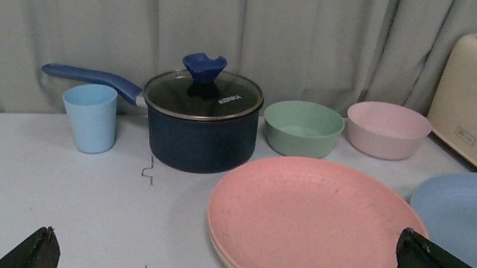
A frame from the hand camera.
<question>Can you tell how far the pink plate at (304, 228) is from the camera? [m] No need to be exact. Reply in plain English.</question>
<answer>The pink plate at (304, 228) is at a depth of 0.46 m.</answer>
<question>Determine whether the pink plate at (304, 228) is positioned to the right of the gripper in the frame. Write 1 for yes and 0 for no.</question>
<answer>1</answer>
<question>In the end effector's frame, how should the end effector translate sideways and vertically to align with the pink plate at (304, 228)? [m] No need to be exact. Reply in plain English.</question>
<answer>To line the gripper up with the pink plate at (304, 228) in its own frame, it should move 0.13 m right and 0.25 m down.</answer>
